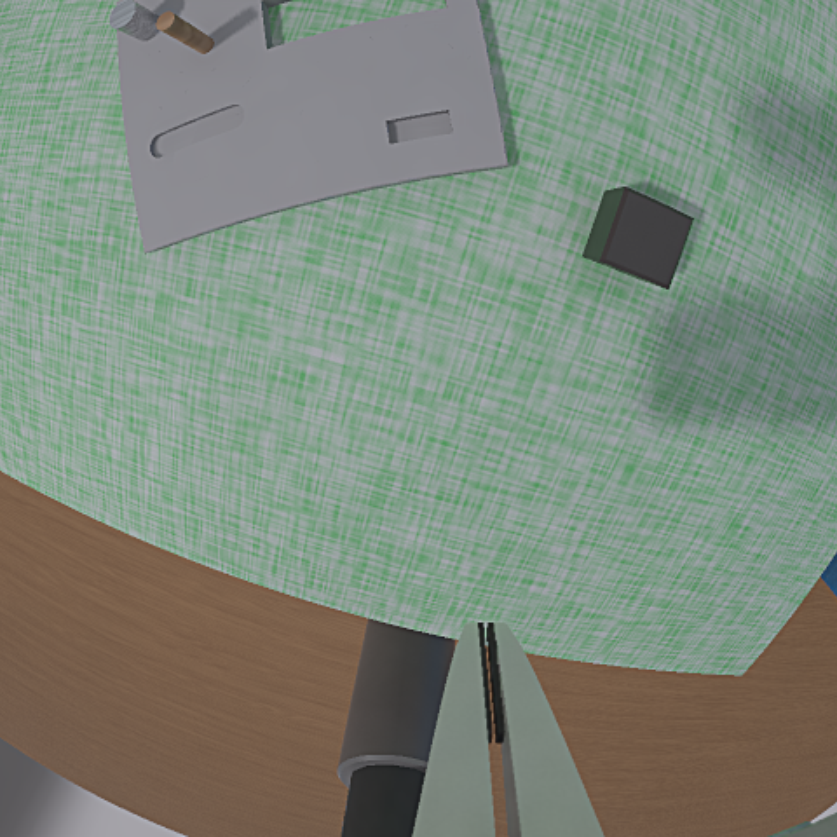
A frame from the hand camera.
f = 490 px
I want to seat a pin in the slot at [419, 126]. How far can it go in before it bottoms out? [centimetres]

Around 0.5cm

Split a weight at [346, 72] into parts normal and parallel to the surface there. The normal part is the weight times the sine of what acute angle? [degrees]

Around 90 deg

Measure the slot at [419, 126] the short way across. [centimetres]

Around 1.0cm

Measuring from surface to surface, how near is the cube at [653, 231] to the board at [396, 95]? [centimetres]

Around 3.9cm

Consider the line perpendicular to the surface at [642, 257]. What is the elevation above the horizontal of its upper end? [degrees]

Around 90 deg

